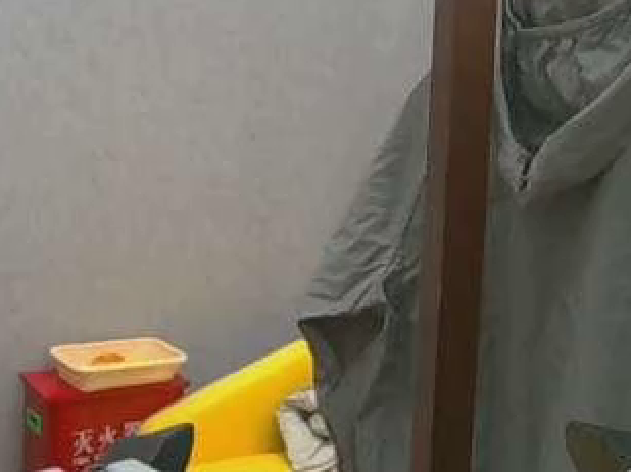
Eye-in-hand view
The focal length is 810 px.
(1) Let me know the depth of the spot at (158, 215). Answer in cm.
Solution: 212.0 cm
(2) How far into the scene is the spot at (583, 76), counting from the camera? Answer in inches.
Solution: 22.2 in
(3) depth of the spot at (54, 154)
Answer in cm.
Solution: 195.3 cm
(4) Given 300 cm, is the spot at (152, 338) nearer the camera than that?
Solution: yes
